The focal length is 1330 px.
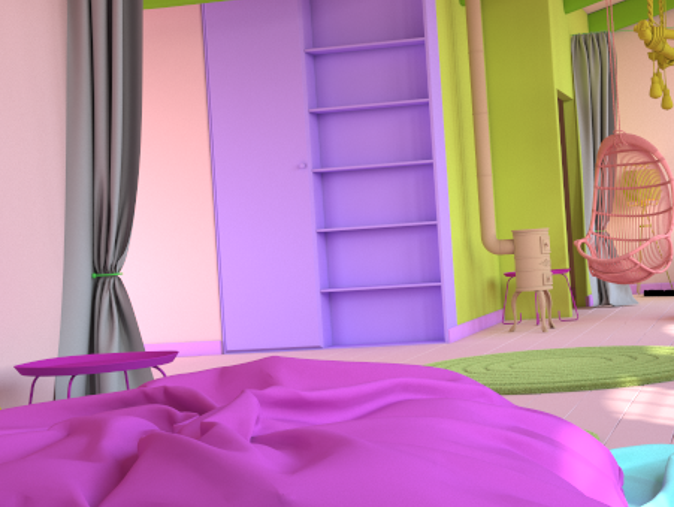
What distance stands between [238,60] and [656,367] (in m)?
4.87

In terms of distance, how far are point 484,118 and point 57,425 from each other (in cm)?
773

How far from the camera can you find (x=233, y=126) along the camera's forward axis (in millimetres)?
10569

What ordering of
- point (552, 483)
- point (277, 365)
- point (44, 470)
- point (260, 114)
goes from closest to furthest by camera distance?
point (44, 470)
point (552, 483)
point (277, 365)
point (260, 114)

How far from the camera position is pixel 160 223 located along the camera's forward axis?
1080 centimetres

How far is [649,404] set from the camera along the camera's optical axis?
5.94m

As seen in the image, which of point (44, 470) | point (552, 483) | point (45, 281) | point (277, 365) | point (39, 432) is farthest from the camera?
point (45, 281)

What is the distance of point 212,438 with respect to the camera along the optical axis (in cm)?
279

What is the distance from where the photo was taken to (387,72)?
10.4 meters

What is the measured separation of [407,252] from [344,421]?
7.05m

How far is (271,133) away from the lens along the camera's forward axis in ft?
34.3

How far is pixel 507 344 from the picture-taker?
31.5 feet

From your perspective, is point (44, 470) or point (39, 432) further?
point (39, 432)

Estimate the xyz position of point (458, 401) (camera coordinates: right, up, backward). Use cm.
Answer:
(33, -40, -356)

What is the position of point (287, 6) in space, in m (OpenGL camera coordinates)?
(-0.38, 1.93, -10.40)

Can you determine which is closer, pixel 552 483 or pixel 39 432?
pixel 552 483

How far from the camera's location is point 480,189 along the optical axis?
35.3ft

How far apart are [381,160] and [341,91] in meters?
0.64

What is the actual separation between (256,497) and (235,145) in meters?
8.11

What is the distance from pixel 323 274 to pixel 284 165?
0.91 metres

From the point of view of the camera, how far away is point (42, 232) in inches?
222

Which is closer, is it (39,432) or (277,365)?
(39,432)

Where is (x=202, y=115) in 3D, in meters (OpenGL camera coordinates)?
(-1.06, 1.10, -10.67)
